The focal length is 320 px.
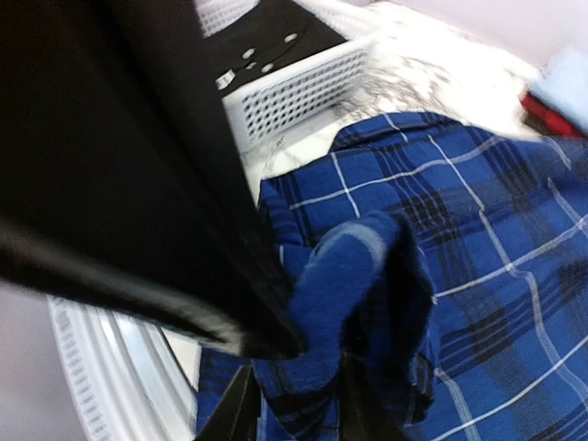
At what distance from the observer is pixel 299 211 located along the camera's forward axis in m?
0.307

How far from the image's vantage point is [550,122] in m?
0.294

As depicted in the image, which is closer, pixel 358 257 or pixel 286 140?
pixel 358 257

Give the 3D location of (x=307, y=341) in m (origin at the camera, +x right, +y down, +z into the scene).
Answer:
(0.004, 0.026, 0.064)

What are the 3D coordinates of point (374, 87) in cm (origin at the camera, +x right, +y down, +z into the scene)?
(12.5, -18.5, 41.3)

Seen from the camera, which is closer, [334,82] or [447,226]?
[447,226]

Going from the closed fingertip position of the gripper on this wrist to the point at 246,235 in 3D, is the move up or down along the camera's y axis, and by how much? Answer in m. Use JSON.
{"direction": "up", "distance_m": 0.049}

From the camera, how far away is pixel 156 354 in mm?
256

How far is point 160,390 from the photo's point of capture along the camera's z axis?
0.776 feet

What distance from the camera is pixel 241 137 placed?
0.338m

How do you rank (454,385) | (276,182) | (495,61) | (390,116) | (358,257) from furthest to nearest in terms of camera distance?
(495,61) > (390,116) > (276,182) > (454,385) > (358,257)

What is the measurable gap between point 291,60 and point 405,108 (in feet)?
0.578

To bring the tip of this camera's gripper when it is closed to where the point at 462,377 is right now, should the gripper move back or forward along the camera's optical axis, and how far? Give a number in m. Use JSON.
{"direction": "forward", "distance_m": 0.106}

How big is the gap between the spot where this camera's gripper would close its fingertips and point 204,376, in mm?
148

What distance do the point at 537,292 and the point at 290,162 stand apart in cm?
28.7

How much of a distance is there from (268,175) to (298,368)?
0.963 feet

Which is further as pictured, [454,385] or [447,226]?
[447,226]

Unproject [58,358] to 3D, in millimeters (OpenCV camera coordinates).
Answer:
(-249, 153, 260)

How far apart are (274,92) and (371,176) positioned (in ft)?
0.423

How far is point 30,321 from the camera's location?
289 mm

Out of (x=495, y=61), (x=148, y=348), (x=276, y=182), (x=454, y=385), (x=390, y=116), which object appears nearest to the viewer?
(x=454, y=385)

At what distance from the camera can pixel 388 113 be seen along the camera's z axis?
0.347 meters

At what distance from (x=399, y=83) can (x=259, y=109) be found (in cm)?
23.2

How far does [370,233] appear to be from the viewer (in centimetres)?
7.6

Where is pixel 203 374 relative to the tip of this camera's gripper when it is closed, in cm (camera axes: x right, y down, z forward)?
(-6.3, 6.5, 11.9)

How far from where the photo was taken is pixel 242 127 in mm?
323

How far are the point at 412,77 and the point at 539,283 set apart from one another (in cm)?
34.1
